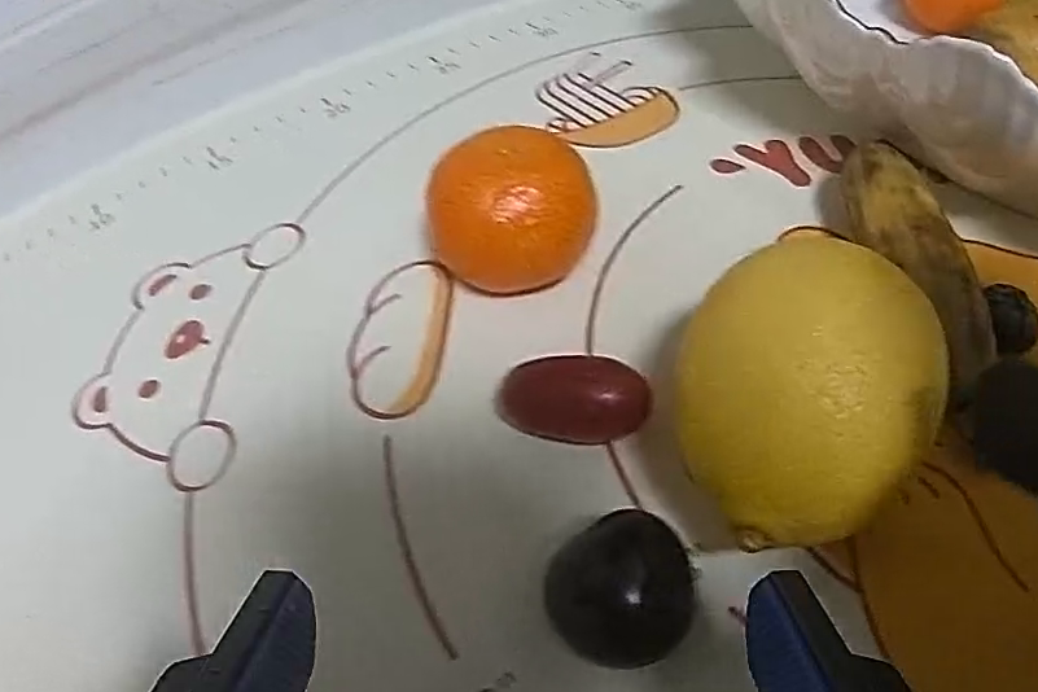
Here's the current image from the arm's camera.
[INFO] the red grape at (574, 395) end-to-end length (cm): 3
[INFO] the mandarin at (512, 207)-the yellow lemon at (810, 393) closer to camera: yellow lemon
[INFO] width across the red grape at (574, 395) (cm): 2
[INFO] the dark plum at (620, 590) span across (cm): 3
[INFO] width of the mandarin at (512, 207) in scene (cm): 4
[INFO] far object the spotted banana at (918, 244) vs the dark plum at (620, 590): spotted banana
